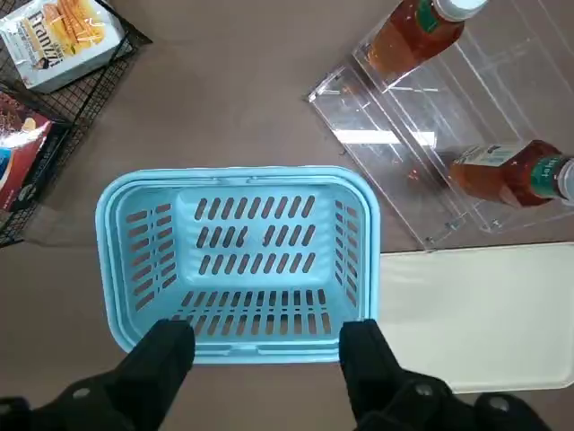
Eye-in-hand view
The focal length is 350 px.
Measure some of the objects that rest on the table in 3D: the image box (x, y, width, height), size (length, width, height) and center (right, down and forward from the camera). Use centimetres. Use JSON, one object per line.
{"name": "light blue plastic basket", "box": [96, 166, 284, 198], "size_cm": [31.7, 23.1, 18.1], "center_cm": [-5.3, 4.9, 48.8]}

